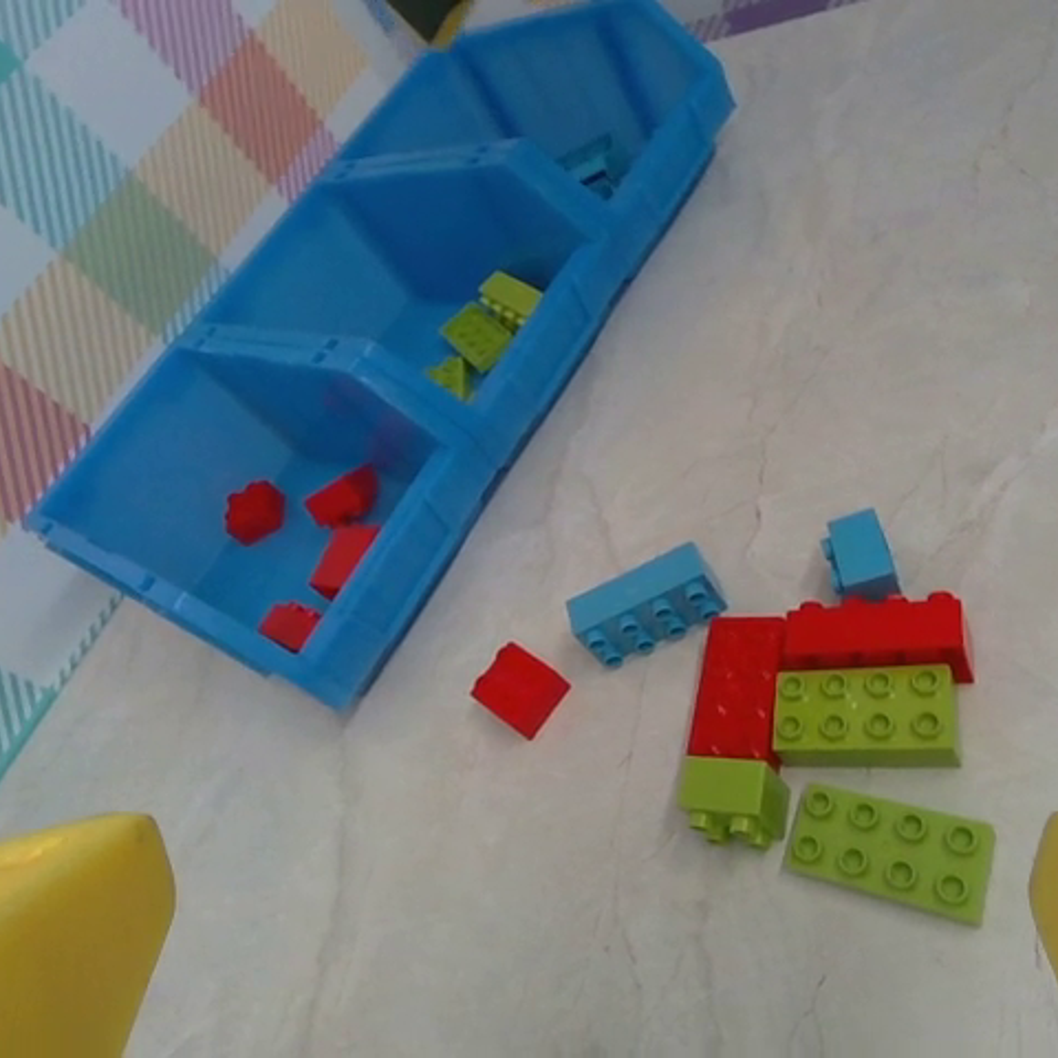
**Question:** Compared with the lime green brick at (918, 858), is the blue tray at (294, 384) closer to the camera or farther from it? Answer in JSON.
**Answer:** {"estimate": "farther"}

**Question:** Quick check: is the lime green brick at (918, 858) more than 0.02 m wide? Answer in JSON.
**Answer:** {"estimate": true}

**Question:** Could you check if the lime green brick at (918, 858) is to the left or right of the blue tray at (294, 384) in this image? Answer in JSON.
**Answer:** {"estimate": "right"}

